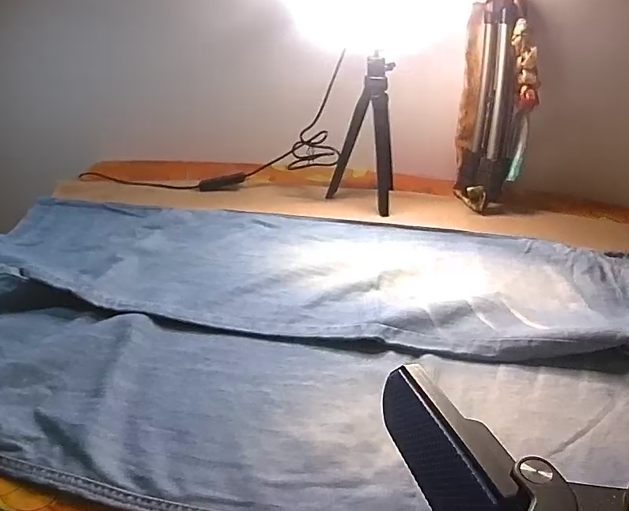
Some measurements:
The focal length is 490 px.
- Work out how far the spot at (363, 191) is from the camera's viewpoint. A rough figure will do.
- Close to 721 mm.
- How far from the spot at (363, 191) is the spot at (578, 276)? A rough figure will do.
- I get 337 mm.
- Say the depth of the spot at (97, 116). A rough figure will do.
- Somewhere near 765 mm.
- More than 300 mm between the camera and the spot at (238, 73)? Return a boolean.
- true
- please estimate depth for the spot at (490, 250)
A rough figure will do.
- About 595 mm from the camera.
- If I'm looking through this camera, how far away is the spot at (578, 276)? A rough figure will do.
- It's 551 mm away.
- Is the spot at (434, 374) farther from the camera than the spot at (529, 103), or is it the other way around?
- The spot at (529, 103) lies farther out.
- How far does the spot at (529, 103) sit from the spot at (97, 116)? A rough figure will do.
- It comes to 705 mm.
